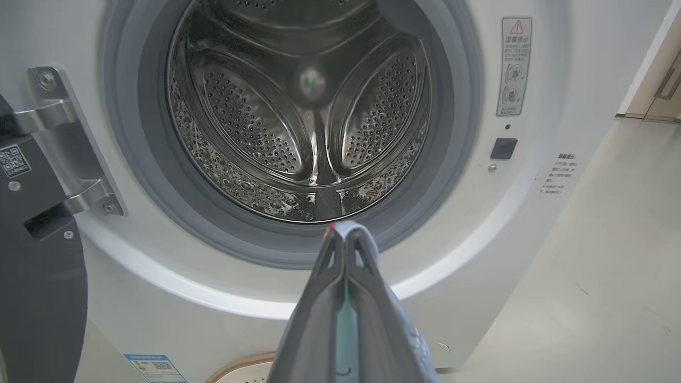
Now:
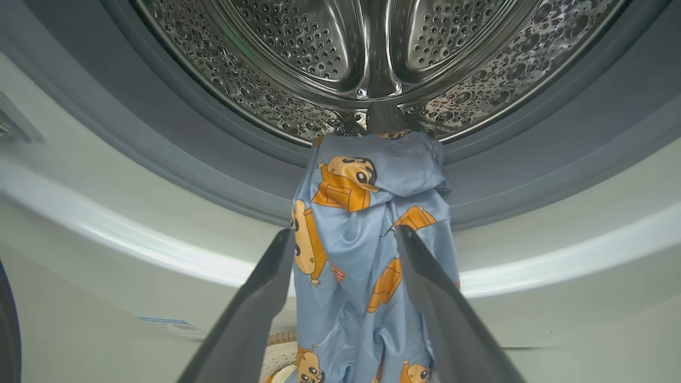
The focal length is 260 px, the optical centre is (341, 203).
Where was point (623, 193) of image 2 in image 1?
[420, 237]
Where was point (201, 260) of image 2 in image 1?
[200, 288]
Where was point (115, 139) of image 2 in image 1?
[174, 214]
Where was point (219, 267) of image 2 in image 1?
[211, 294]
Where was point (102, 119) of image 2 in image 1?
[171, 204]
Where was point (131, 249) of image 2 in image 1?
[157, 280]
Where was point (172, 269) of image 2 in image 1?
[180, 295]
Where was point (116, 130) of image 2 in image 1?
[176, 209]
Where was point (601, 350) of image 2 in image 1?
[505, 372]
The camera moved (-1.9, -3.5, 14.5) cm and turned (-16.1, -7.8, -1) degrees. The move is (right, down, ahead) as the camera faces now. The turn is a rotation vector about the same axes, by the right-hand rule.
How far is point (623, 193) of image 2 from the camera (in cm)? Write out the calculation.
Same point in image 1: (420, 237)
Lens distortion: too large to triangulate
Depth ≈ 12.7 cm
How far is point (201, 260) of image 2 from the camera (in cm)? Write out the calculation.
Same point in image 1: (200, 288)
Lens distortion: small
Without the rotation = (200, 288) rotated by (16.1, 7.8, 1) degrees = (248, 207)
Shift in y = 207 - 260 = -53 px
Pixels from centre = 207 - 203 = 4 px
Depth = (focal length · move down - pixels from centre · move ahead) / shift = (260 · (-3.5) - 4 · 14.5) / (-53) = (-910 - 58) / (-53) = -968 / (-53) = 18.3 cm
